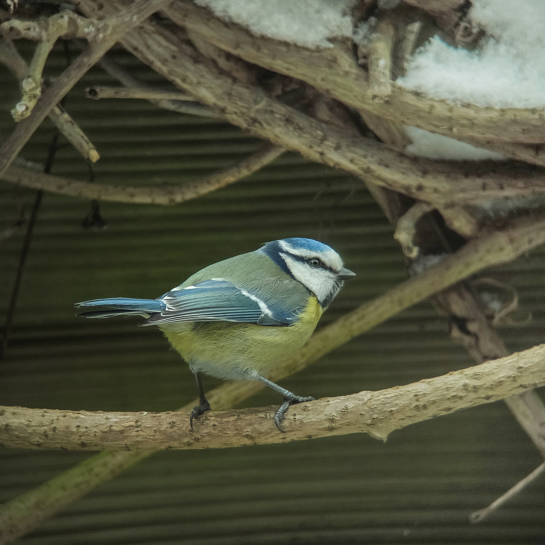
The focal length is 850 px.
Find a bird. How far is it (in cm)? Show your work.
Position in the image: (243, 312)
Endpoints: (80, 314), (353, 276)
Apparent size = sqrt((353 - 80)^2 + (314 - 276)^2) = 276 px
Physical size ≈ 11.2 cm
Depth = focal length * physical size / apparent size = 850 * 11.2 / 276 = 34.5 cm
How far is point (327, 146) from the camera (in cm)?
37.9
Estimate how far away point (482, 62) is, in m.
0.358
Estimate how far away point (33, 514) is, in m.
0.403
